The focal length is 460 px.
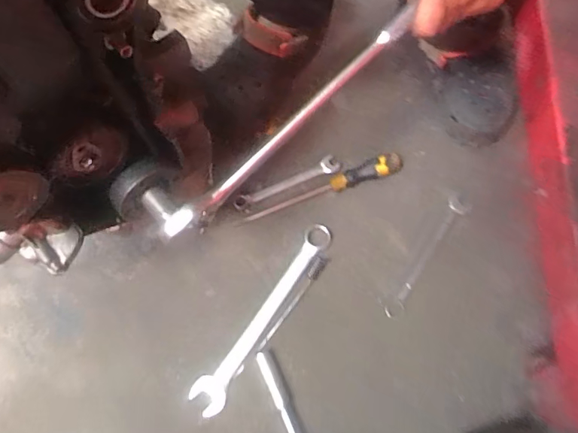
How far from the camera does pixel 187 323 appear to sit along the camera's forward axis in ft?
2.046

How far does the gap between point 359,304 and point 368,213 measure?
0.131m

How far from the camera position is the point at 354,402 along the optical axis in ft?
1.929

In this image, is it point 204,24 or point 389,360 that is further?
point 204,24

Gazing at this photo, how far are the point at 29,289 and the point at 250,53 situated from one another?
0.459m

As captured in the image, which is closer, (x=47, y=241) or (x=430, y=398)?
(x=47, y=241)

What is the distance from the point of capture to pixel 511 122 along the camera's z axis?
65.4cm

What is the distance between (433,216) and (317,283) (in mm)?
194

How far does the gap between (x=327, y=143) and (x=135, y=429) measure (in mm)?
468

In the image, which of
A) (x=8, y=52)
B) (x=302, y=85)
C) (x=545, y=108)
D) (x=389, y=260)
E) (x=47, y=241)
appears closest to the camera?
(x=8, y=52)

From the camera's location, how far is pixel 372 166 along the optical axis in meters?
0.647

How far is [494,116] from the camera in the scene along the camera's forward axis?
25.95 inches

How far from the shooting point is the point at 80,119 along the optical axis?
1.201ft

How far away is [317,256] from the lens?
63.3 centimetres

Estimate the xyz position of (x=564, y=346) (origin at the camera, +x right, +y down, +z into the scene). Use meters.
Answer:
(0.293, 0.138, 0.483)

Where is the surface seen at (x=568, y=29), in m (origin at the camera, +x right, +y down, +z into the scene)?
(0.318, -0.213, 0.516)

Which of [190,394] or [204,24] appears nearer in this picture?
[190,394]

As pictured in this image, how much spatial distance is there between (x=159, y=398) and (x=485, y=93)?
2.019 feet

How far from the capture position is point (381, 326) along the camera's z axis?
1.992 ft

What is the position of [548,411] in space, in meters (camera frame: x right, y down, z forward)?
(0.300, 0.226, 0.525)

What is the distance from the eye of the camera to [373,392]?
23.13 inches

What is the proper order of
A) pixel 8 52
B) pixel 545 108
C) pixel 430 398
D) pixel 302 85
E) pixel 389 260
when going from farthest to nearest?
pixel 302 85, pixel 389 260, pixel 430 398, pixel 545 108, pixel 8 52

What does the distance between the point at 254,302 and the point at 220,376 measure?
0.342 feet
